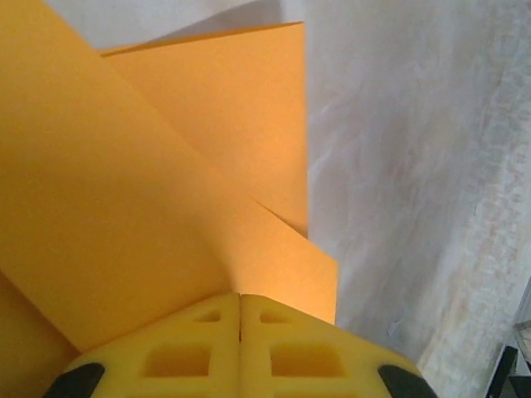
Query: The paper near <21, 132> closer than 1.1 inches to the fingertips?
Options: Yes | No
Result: No
